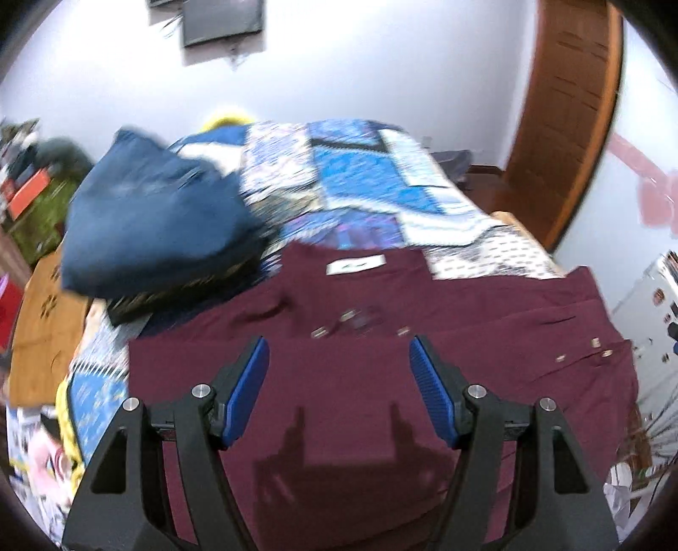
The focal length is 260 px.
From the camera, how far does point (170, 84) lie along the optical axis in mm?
852

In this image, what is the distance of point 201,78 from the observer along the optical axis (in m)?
0.905

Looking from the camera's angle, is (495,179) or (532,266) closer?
(532,266)

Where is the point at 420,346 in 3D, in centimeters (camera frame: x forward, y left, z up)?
(10.2, -3.4, -3.0)

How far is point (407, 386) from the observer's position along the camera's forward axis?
0.737 ft

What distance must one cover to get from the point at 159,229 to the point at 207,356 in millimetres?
144

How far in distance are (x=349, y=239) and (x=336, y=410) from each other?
0.235 meters

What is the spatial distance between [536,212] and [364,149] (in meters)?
1.715

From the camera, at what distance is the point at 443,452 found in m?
0.168

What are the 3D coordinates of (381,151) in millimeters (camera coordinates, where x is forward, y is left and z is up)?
(660, -116, 341)

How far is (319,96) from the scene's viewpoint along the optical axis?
1199 mm

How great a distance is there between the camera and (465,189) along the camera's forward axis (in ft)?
5.321

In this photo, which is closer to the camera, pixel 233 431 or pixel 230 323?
pixel 233 431

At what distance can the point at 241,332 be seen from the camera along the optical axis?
0.260m

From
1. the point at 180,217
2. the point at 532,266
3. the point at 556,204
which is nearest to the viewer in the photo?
the point at 180,217

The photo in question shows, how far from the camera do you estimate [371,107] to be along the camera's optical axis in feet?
4.328

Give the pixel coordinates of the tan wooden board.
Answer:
(43, 331)

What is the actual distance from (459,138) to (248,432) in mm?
2082
